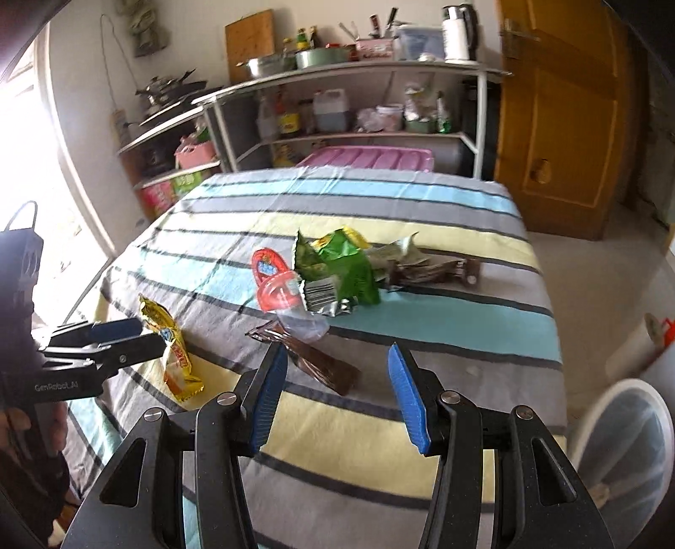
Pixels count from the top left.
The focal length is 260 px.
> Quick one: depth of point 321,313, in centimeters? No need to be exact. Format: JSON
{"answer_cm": 17}
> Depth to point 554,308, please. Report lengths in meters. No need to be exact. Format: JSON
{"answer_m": 0.71}
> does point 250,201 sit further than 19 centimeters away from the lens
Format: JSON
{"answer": true}
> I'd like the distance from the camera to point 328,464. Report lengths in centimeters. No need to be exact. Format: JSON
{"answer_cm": 12}
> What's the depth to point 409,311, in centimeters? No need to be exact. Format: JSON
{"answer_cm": 19}
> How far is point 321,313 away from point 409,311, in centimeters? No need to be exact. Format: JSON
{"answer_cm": 7}
